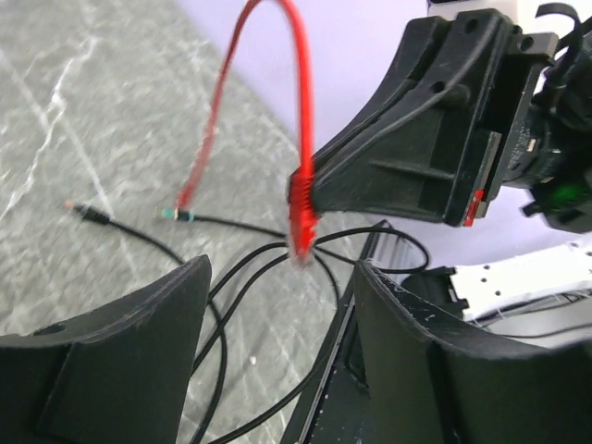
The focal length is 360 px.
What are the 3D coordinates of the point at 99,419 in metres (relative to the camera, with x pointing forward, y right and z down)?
(0.070, -0.038, 0.038)

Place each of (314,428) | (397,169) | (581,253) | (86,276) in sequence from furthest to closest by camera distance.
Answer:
(581,253) > (314,428) > (86,276) > (397,169)

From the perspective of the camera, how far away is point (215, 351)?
0.37 m

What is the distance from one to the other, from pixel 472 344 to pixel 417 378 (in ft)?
0.04

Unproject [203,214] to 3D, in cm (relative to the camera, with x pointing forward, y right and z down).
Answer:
(45.9, -11.6, -1.3)

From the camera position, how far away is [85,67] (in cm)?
45.3

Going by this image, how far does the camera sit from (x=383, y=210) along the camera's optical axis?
173mm

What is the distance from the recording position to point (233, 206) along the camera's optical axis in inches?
19.84

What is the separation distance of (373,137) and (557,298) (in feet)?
2.47

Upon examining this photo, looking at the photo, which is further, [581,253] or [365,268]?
[581,253]

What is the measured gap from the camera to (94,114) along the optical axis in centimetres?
42.5

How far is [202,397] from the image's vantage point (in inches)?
13.48

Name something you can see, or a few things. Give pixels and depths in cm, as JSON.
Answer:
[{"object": "red plug", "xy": [301, 213], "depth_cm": 15.5}]

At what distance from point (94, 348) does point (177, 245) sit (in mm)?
357

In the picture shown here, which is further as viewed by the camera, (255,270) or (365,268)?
(255,270)

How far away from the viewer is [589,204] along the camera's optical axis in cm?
24.3

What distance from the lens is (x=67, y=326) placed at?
7.9cm

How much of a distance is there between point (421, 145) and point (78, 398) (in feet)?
0.54
